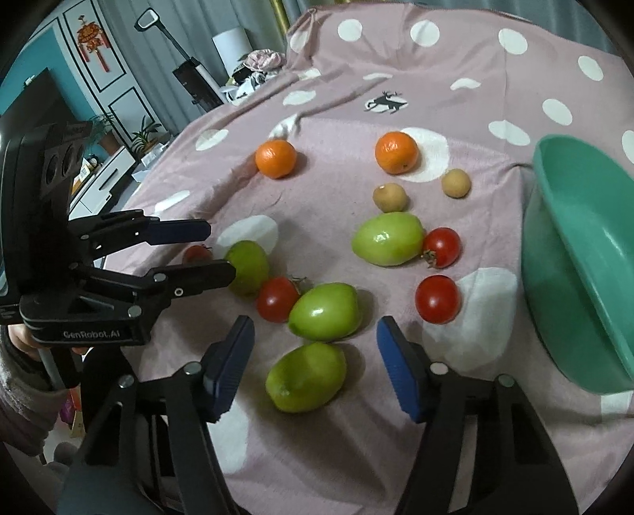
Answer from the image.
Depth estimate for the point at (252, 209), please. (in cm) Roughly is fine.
25 centimetres.
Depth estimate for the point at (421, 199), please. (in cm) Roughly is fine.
20 centimetres.
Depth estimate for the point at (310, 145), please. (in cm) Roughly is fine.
28 centimetres.
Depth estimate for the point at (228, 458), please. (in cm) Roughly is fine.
10 centimetres.
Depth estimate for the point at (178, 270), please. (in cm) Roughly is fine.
12 centimetres.
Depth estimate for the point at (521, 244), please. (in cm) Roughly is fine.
12 centimetres.
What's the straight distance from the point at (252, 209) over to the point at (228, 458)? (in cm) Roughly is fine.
23 centimetres.
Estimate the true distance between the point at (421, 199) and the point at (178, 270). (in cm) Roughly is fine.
20 centimetres.
